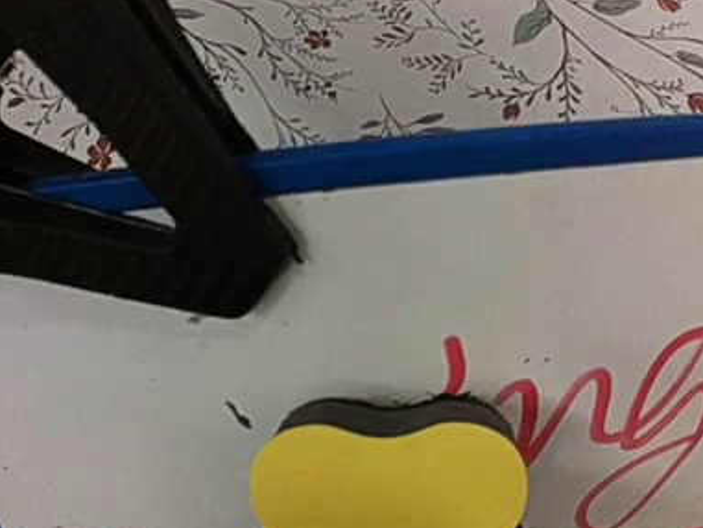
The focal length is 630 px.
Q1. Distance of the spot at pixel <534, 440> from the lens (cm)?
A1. 9.8

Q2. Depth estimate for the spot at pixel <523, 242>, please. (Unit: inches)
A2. 3.4

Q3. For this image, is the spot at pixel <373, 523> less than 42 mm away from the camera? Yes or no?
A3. no

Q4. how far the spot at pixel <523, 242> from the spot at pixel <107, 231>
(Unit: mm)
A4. 58

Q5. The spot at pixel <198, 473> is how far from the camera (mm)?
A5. 107

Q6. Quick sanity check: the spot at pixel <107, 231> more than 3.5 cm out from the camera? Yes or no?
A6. yes

